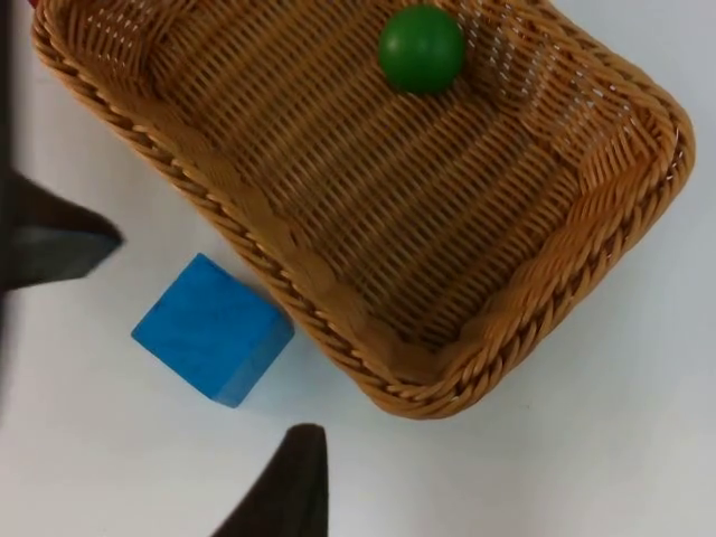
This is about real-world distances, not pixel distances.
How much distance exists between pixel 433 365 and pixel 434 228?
7.7 centimetres

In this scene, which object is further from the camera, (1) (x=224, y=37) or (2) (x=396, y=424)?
(1) (x=224, y=37)

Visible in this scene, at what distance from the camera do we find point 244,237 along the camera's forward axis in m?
0.302

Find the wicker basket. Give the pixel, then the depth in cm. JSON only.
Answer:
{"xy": [337, 324], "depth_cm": 28.9}

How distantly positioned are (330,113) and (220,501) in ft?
0.683

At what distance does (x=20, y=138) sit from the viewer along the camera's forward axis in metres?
0.390

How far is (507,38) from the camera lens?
341 mm

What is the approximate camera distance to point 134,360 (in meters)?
0.354

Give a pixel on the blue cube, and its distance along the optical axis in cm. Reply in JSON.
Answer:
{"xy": [214, 327], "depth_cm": 30.6}

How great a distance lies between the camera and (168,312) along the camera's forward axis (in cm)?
30.9

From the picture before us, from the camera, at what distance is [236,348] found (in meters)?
0.304

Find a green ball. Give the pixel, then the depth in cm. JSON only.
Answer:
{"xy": [422, 47], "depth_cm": 34.1}

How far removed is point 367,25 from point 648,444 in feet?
0.866

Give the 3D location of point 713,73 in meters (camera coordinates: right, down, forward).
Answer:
(0.195, -0.118, 0.377)

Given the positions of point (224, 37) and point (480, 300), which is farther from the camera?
point (224, 37)

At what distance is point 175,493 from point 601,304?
232 millimetres

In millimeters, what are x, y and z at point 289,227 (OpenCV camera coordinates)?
(-35, -31, 350)

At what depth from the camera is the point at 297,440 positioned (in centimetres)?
10.7

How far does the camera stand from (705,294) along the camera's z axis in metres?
0.346

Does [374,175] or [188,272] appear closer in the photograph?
[188,272]
